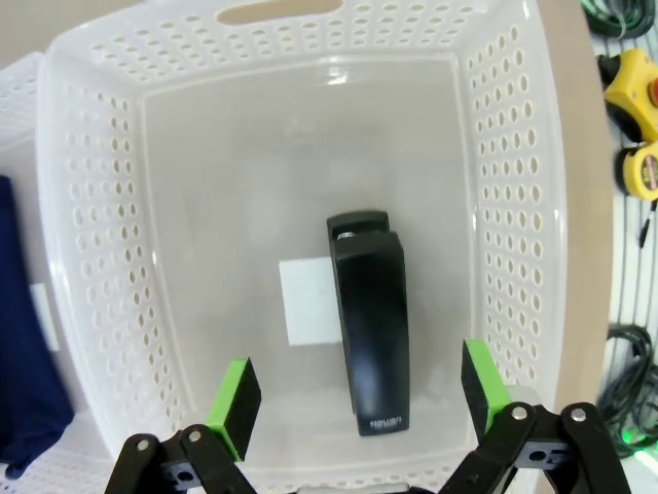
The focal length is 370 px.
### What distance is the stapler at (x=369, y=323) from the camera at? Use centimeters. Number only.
15.4

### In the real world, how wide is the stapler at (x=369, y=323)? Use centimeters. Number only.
2.9

